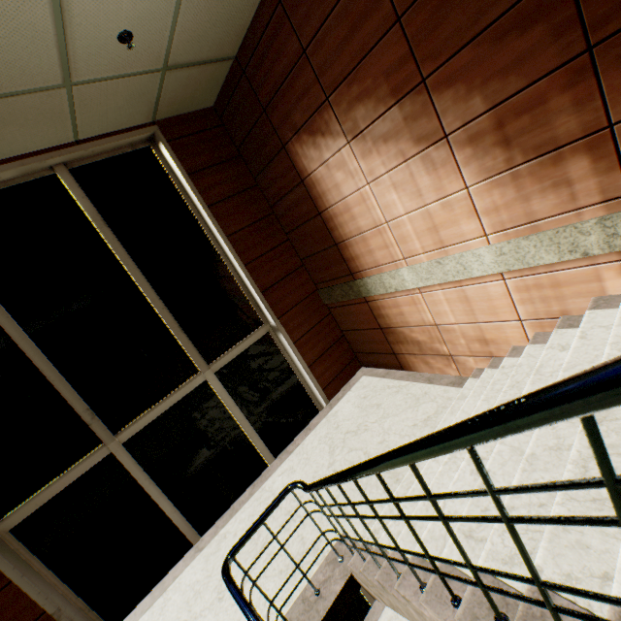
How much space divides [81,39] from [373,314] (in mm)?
4376

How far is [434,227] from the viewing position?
337cm

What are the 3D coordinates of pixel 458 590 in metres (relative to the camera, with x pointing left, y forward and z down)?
(-0.75, 1.57, 1.42)

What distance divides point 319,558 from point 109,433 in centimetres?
282

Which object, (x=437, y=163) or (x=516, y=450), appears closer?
(x=516, y=450)

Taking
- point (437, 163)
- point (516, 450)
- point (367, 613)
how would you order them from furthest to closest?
point (367, 613), point (437, 163), point (516, 450)

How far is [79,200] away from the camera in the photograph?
3.85 meters

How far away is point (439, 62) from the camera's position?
2.55 m

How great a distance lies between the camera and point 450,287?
3643 mm

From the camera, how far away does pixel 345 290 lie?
498 centimetres

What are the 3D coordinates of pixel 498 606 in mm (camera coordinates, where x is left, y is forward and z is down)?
(-793, 1312, 1252)

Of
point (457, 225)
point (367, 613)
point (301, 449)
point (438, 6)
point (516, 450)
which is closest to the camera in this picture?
point (516, 450)

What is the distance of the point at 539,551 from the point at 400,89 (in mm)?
3409

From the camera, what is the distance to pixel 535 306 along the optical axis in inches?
122

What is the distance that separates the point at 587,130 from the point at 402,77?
5.00ft

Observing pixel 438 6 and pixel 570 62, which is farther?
pixel 438 6

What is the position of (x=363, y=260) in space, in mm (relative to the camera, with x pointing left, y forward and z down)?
(-746, 4383, -705)

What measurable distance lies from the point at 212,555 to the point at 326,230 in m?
4.47

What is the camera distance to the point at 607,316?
241 centimetres

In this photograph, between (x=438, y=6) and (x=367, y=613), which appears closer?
(x=438, y=6)

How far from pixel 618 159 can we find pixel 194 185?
4.57 m

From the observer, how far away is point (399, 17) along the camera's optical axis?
2566 mm

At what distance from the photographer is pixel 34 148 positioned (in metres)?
3.50
